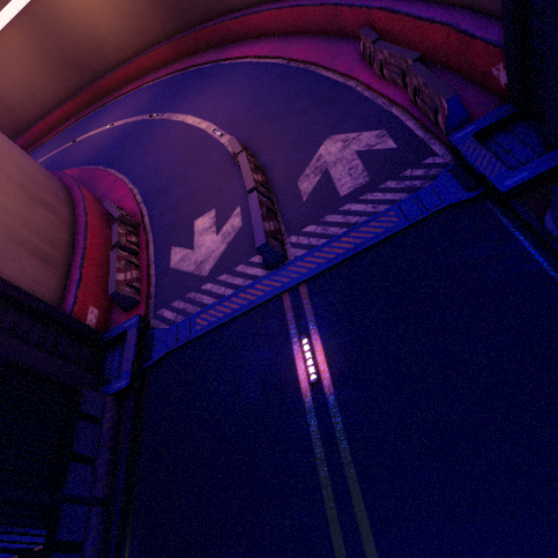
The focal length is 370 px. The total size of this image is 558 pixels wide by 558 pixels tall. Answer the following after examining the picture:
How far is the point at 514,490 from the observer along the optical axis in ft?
14.9

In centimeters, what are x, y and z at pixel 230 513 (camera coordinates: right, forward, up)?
(-89, 653, -433)

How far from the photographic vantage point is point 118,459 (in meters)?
8.62

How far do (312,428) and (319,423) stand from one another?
160 millimetres

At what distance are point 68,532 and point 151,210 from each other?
12.5 metres

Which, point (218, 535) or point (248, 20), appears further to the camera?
point (248, 20)

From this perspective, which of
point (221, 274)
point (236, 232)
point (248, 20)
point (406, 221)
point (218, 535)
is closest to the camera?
point (218, 535)

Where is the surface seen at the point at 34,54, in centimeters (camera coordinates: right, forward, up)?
(-2185, 3728, 1995)

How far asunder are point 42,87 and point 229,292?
4078cm

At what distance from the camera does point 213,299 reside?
35.1 feet

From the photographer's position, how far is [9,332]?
31.5 ft

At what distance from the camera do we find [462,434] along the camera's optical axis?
528cm

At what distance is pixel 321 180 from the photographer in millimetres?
11342

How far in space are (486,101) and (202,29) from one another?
23.2 m

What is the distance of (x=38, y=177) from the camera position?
17.0 metres

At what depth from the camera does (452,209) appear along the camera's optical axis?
26.3 feet

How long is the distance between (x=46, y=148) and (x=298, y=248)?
39071 millimetres

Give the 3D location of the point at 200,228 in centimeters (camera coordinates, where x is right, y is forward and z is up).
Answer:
(-272, 1357, 174)

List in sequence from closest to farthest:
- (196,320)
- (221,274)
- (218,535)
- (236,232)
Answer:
(218,535) → (196,320) → (221,274) → (236,232)

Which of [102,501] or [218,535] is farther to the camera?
[102,501]

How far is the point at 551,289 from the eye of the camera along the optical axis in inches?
231

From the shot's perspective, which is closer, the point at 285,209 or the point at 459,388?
the point at 459,388

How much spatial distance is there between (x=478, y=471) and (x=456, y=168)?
256 inches
